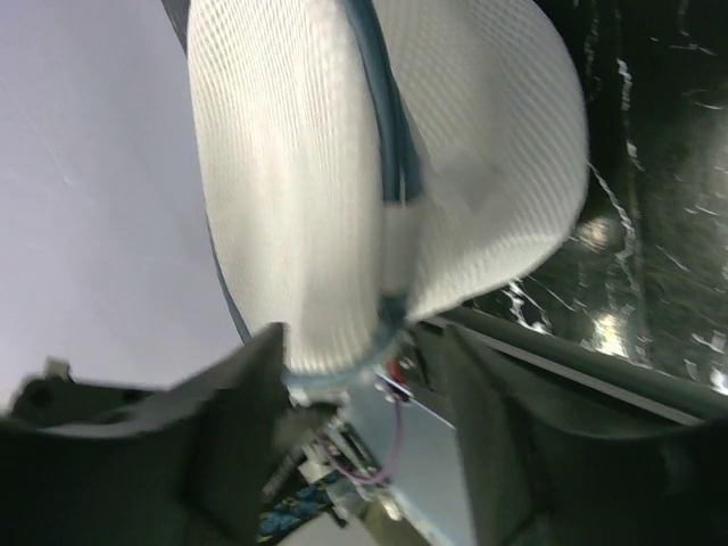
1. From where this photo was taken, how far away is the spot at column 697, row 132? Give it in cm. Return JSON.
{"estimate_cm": 16.1}
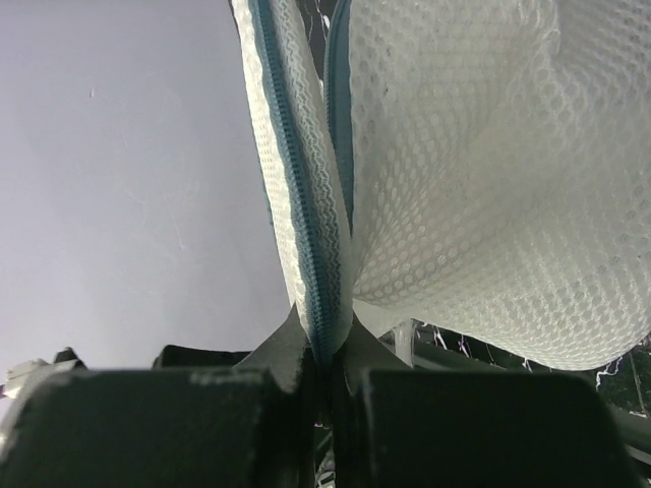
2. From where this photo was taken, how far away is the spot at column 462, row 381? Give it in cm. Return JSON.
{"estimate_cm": 3.4}
